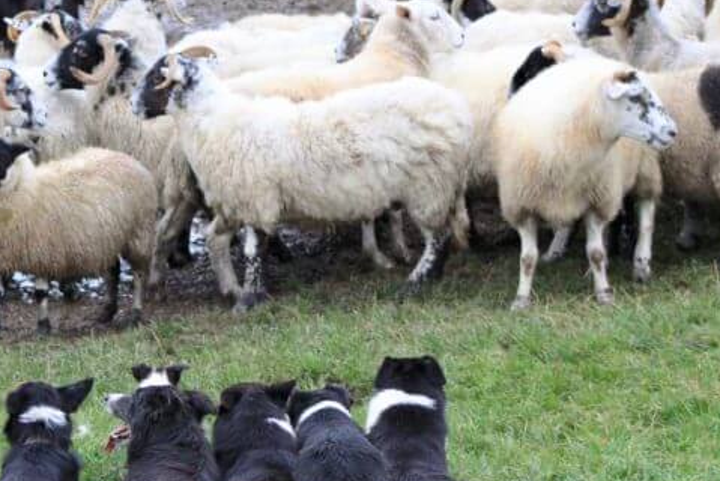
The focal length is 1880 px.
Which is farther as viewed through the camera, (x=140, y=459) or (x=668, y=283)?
(x=668, y=283)

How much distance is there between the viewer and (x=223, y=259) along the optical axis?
10928mm

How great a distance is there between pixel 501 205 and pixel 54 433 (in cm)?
453

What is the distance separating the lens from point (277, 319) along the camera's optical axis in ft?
33.4

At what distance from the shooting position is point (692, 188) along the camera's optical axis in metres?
10.6

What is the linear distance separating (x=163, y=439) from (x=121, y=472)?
51cm

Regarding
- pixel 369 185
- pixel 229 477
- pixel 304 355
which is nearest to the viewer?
pixel 229 477

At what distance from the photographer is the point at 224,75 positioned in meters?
12.5

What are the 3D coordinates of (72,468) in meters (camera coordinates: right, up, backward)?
(-1.02, -0.81, -6.67)

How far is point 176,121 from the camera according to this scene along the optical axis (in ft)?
35.8

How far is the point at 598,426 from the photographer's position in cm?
789

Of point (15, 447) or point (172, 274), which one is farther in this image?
point (172, 274)

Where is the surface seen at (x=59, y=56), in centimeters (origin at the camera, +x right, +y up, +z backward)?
(-187, 114, -1161)

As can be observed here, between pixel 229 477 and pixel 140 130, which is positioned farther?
pixel 140 130

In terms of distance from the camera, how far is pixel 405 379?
719 centimetres

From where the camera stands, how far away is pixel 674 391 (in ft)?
26.9

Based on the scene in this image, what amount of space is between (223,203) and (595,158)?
2.14 meters

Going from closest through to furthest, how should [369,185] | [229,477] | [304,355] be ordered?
[229,477] → [304,355] → [369,185]

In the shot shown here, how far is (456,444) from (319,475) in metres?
1.21

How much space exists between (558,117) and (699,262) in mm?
1272

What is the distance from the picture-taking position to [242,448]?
6862 mm

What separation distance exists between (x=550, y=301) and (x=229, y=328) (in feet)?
5.61

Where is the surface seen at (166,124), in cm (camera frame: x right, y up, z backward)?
(-120, 72, -1163)
